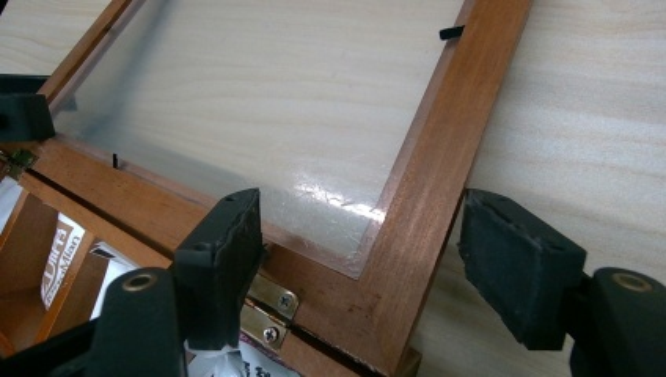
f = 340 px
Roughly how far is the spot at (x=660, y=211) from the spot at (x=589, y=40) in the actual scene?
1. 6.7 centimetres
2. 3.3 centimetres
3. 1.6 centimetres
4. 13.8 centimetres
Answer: 1. 6.7 centimetres
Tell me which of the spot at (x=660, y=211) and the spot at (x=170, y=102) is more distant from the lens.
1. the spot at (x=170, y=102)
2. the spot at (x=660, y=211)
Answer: 1. the spot at (x=170, y=102)
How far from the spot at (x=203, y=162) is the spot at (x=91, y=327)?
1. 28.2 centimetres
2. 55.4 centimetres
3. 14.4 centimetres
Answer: 3. 14.4 centimetres
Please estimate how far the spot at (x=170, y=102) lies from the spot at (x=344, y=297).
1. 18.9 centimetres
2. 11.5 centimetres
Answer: 1. 18.9 centimetres
